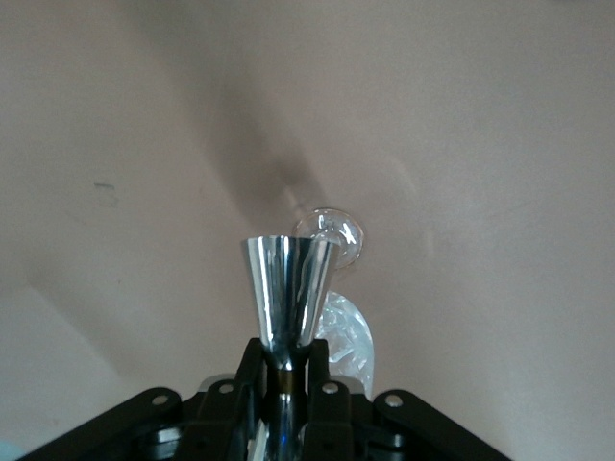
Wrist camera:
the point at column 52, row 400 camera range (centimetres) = 56
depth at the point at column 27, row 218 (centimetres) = 39
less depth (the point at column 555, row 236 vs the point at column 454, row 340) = point at column 555, row 236
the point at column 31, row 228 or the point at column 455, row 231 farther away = point at column 31, row 228
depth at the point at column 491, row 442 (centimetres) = 50
